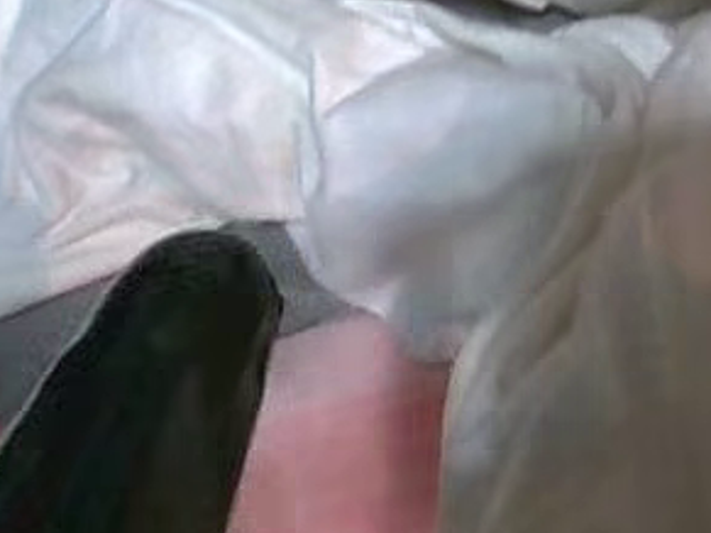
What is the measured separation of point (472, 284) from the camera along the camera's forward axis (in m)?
0.246

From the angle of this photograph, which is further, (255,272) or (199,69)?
(199,69)

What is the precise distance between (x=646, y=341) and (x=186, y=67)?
6.87 inches

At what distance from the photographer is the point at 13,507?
0.209 ft

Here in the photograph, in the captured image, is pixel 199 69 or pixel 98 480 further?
pixel 199 69

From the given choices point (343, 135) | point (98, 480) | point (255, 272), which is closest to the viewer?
point (98, 480)

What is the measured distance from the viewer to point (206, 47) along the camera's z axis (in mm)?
265

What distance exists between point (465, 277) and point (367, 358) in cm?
4.1

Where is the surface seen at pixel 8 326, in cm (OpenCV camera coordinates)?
(-10.3, 1.8, 30.8)

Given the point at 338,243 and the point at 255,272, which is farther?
the point at 338,243

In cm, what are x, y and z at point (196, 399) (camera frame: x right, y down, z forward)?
(-1.2, 1.0, 7.9)

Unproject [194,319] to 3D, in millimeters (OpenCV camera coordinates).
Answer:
(-13, 4, 84)

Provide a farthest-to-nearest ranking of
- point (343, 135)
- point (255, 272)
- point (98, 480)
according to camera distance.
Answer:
point (343, 135) > point (255, 272) > point (98, 480)

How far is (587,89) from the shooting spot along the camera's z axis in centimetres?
21.4

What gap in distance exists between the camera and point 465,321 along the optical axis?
0.248 m

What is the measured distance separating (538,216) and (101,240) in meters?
0.141

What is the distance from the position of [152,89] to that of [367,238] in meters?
0.074

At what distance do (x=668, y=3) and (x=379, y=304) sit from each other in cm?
10.9

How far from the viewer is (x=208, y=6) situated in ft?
0.876

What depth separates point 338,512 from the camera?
0.245 meters

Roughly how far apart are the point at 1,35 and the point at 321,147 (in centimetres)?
11.7

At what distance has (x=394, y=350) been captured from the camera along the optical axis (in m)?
0.270

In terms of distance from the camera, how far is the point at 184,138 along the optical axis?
27.4 centimetres
